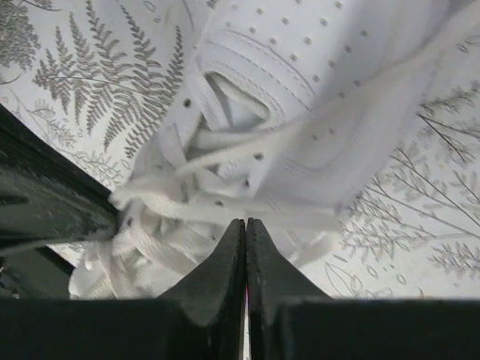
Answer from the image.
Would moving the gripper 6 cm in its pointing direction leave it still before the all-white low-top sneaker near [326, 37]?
nope
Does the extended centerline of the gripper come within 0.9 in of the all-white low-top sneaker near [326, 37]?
nope
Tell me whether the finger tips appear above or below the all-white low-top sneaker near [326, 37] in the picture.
below
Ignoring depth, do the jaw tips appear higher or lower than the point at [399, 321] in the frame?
higher
